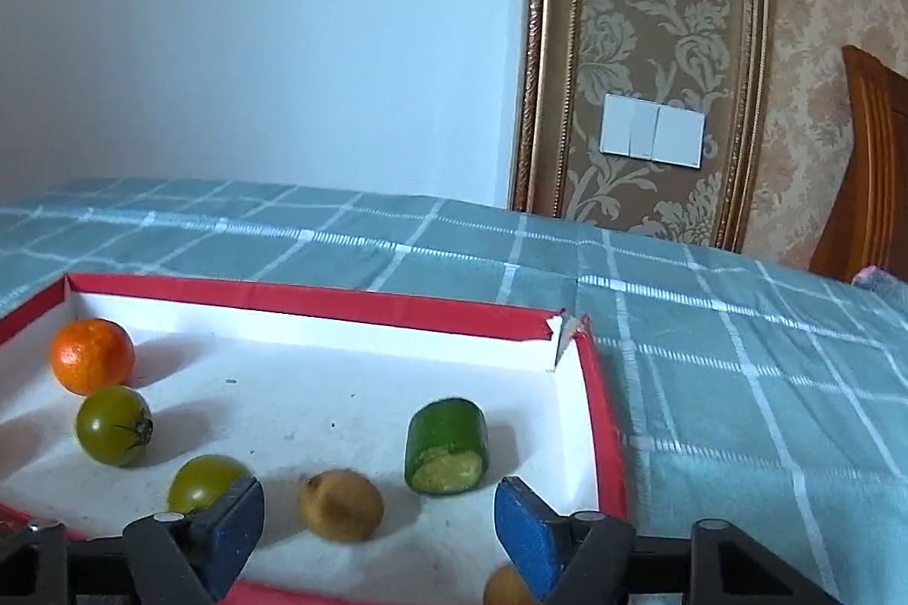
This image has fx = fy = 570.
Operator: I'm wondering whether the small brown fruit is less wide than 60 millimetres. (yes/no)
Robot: yes
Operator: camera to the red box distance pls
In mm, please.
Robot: 206 millimetres
